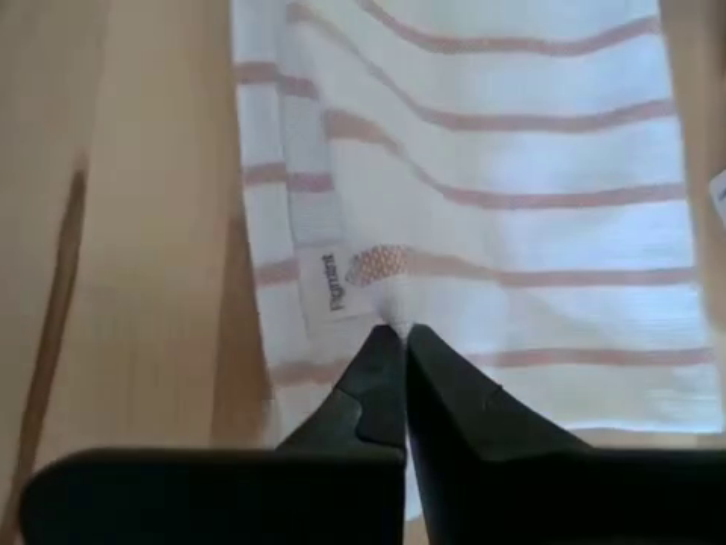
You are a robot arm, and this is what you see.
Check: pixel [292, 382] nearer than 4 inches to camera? No
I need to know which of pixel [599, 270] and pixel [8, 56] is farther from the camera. Pixel [599, 270]
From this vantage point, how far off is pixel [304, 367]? About 6.1 inches
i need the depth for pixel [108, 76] About 6.0 inches
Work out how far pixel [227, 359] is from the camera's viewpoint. About 6.4 inches
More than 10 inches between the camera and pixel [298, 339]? No
